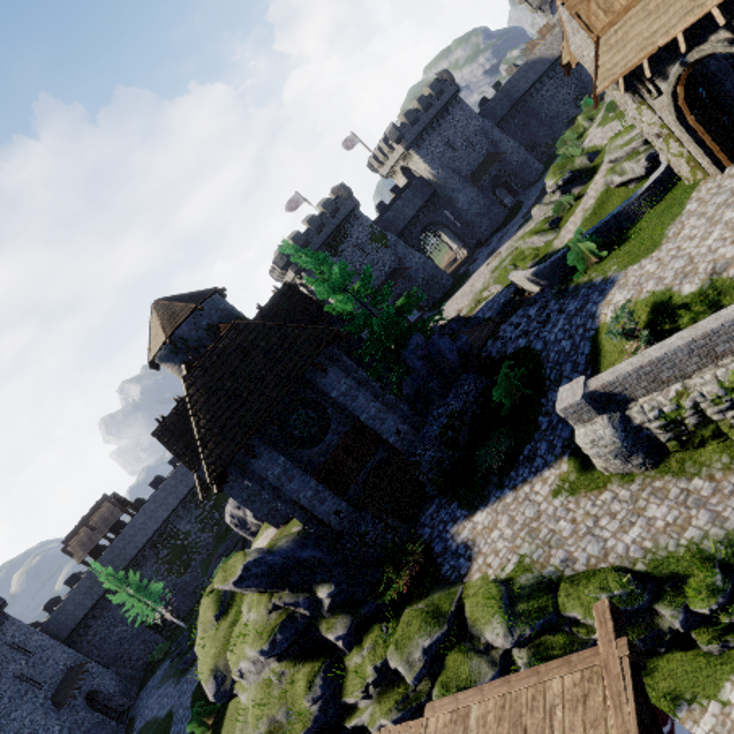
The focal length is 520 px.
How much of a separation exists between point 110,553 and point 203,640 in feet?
114

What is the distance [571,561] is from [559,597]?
3.40 feet

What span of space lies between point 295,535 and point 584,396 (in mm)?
12357

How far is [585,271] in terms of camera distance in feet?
64.4

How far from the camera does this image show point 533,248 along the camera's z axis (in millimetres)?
33594

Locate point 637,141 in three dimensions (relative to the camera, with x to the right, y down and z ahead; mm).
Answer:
(13913, -11598, 24765)

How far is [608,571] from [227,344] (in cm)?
1537

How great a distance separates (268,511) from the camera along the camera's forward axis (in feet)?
104

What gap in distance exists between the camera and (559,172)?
3543cm

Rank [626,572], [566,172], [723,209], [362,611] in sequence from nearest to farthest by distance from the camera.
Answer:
1. [626,572]
2. [723,209]
3. [362,611]
4. [566,172]

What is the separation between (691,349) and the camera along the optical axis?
12242mm

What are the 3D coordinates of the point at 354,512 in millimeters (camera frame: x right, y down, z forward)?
(-410, 5611, 20575)

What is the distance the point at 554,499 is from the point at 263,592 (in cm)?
1183

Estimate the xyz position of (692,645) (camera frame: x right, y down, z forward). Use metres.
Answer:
(7.70, 6.57, 11.75)

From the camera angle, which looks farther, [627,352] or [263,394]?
[263,394]

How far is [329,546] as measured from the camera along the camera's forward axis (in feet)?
67.3

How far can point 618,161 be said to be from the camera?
1046 inches

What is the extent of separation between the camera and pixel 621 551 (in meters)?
13.3

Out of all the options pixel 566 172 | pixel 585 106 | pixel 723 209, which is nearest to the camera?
pixel 723 209

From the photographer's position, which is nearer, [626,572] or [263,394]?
[626,572]

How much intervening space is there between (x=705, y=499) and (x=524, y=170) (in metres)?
58.5

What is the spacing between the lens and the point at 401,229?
63.0 m

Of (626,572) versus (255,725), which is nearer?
(626,572)
